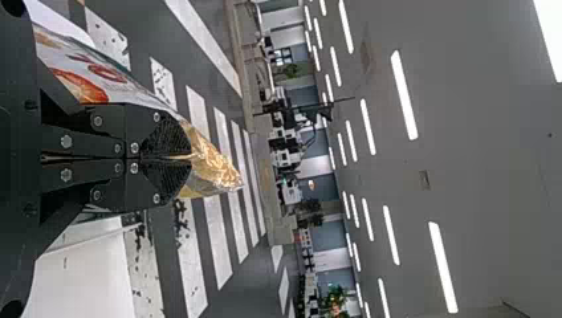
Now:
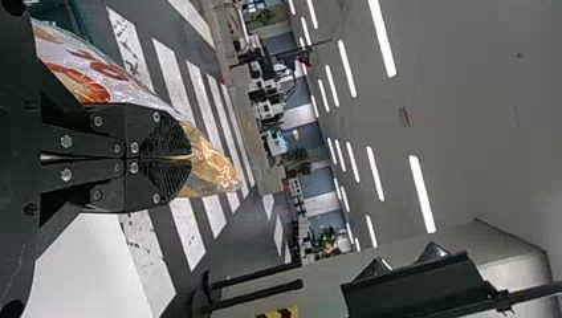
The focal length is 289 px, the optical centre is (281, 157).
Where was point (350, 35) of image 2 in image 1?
[373, 95]
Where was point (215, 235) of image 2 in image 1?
[219, 285]
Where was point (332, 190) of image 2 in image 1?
[343, 245]
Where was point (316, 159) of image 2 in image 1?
[328, 212]
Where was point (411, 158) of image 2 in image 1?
[431, 224]
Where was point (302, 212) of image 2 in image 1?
[311, 266]
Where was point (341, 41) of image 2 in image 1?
[363, 100]
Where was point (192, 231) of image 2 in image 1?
[197, 279]
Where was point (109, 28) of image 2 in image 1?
[149, 75]
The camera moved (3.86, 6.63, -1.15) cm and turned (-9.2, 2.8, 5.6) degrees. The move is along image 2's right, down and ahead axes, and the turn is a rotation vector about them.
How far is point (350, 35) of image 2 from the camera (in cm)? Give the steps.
In image 1: (373, 95)
Lens distortion: small
Corrected for the turn = (373, 95) rotated by (9.2, -2.8, -5.6) degrees = (353, 37)
Shift in x = 353 − 350 = 3 px, too small to triangulate
Depth by eye ≈ 540.0 cm
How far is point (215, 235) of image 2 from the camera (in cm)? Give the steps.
In image 1: (219, 285)
Lens distortion: small
Corrected for the turn = (219, 285) rotated by (9.2, -2.8, -5.6) degrees = (218, 240)
Shift in y = 240 − 235 = 5 px, too small to triangulate
Depth by eye ≈ 318.2 cm
